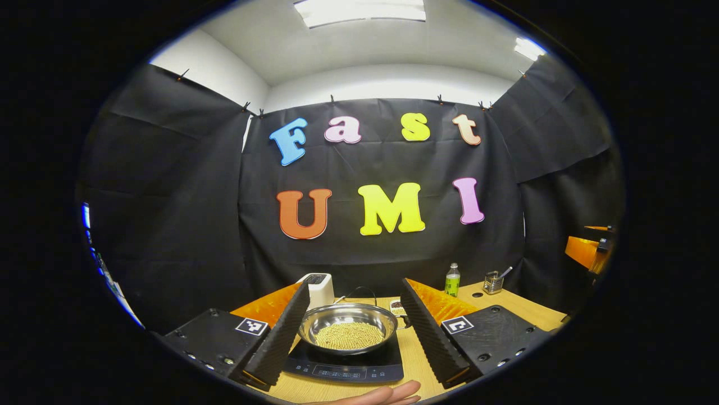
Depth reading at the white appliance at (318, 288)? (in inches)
22.2
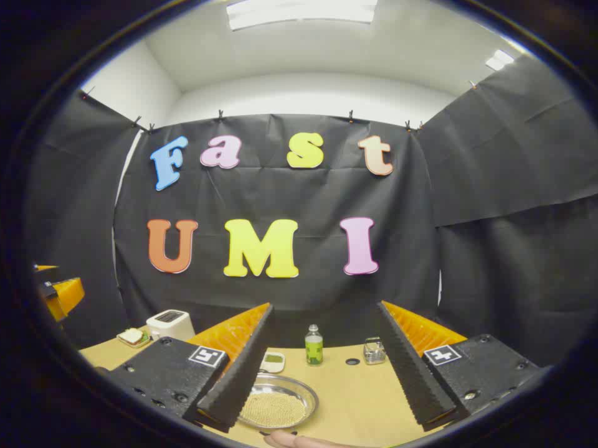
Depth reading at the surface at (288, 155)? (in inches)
40.0
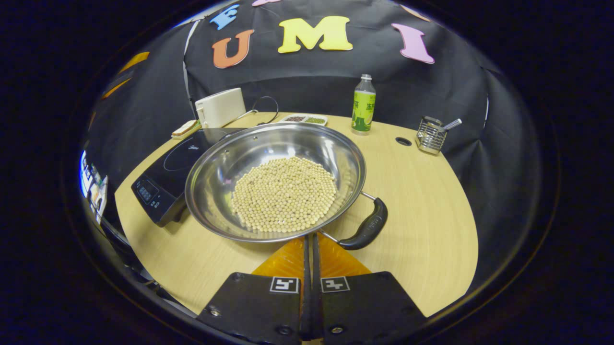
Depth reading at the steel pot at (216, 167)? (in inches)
9.5
